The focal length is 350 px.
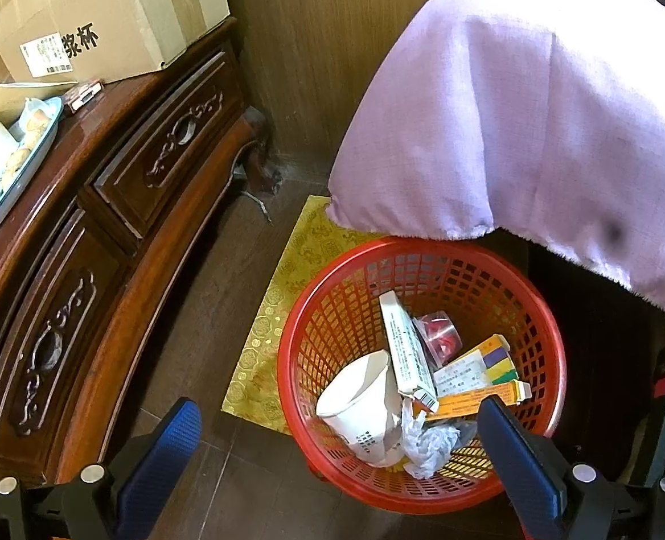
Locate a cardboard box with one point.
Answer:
[117,12]

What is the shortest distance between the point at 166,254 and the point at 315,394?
13.26 inches

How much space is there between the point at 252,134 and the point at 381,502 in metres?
0.64

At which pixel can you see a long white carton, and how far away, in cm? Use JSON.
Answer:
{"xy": [405, 354], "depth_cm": 27.1}

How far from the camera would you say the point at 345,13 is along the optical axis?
18.06 inches

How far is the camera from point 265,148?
2.367 ft

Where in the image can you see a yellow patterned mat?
(276, 325)

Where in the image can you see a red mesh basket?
(339,291)

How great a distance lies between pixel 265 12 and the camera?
488 mm

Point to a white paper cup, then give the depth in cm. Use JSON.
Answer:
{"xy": [359, 416], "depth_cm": 25.6}

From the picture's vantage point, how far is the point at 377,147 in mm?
261

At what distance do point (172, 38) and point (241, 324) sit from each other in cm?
50.3

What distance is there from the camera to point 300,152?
2.562ft

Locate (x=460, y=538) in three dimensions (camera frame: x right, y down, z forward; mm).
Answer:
(207, 426, 412)

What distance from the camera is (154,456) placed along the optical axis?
2.89 inches

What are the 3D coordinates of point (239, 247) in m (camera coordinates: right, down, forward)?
(-0.197, -0.049, 0.728)

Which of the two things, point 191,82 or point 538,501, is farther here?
point 191,82

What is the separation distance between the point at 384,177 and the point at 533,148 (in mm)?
116

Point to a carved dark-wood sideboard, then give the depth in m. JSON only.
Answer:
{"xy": [72, 280], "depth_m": 0.324}

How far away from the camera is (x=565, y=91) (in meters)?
0.16

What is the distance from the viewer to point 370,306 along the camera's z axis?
1.104 feet

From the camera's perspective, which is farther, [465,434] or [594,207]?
[465,434]

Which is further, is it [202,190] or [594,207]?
[202,190]
